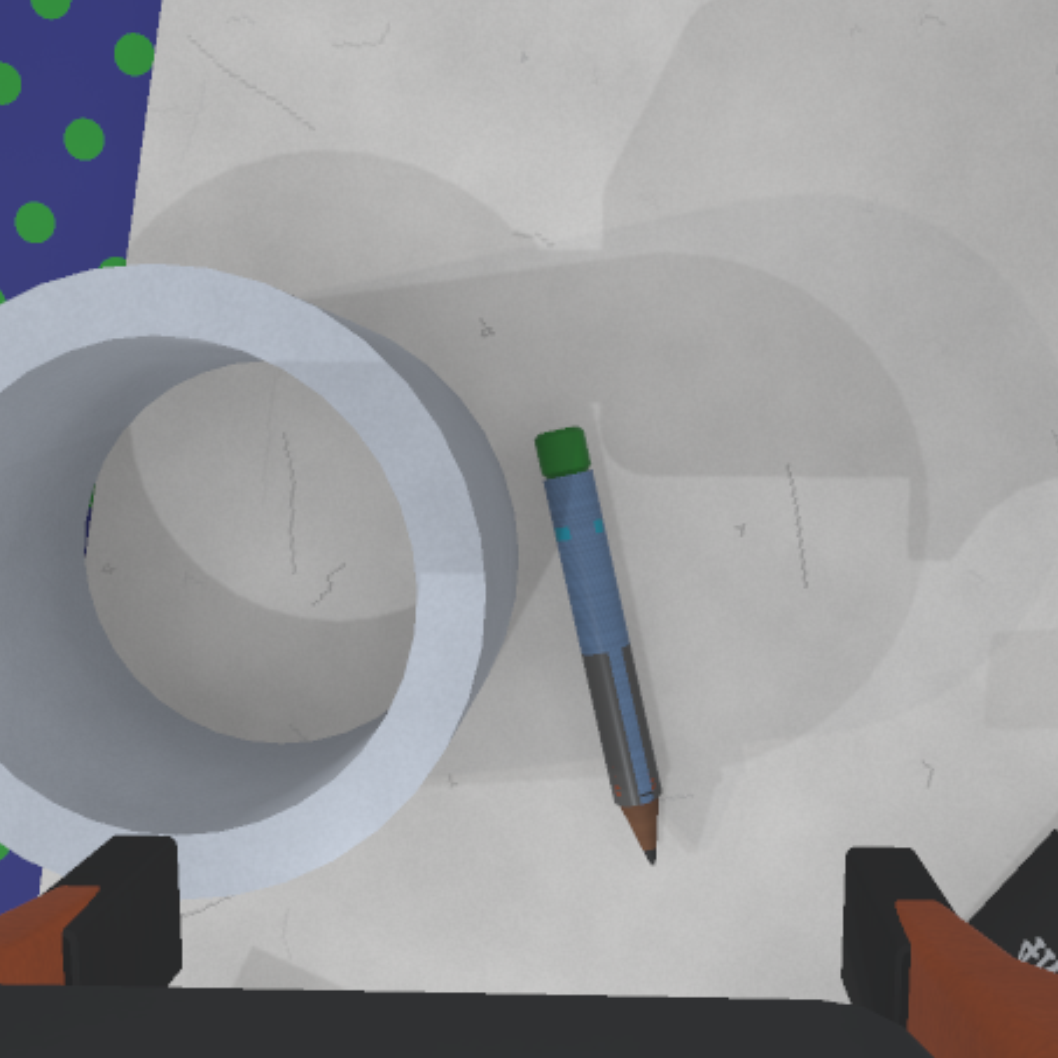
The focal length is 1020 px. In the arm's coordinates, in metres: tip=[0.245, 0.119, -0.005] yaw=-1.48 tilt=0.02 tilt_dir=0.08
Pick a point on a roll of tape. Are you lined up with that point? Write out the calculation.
Roll of tape: pixel (31, 636)
Where the gripper would land: (554, 726)
Gap right in the picture ≈ -0.091 m
Gap up in the picture ≈ 0.021 m
Picture right, in the arm's axes = (cos(yaw), sin(yaw)) = (cos(-1.48), sin(-1.48)) = (0.091, -0.996)
Picture up, in the arm's axes = (-sin(yaw), cos(yaw)) = (0.996, 0.091)
Move = gap right * picture right + gap up * picture up = -0.091 * (0.091, -0.996) + 0.021 * (0.996, 0.091) = (0.013, 0.093) m
Goal = tip + move = (0.245, 0.119) + (0.013, 0.093) = (0.258, 0.212) m
Length of the move = sqrt(0.013^2 + 0.093^2) = 0.094 m
Lined up (within 0.02 m)? 0.094 >= 0.02, so no
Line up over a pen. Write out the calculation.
Pen: pixel (601, 629)
Where the gripper would land: (554, 726)
Gap right in the picture ≈ 0.010 m
Gap up in the picture ≈ 0.021 m
Picture right, in the arm's axes = (cos(yaw), sin(yaw)) = (cos(-1.48), sin(-1.48)) = (0.091, -0.996)
Picture up, in the arm's axes = (-sin(yaw), cos(yaw)) = (0.996, 0.091)
Move = gap right * picture right + gap up * picture up = 0.010 * (0.091, -0.996) + 0.021 * (0.996, 0.091) = (0.022, -0.008) m
Goal = tip + move = (0.245, 0.119) + (0.022, -0.008) = (0.267, 0.111) m
Length of the move = sqrt(0.022^2 + (-0.008)^2) = 0.023 m
Already lined up (within 0.02 m)? 0.023 >= 0.02, so no
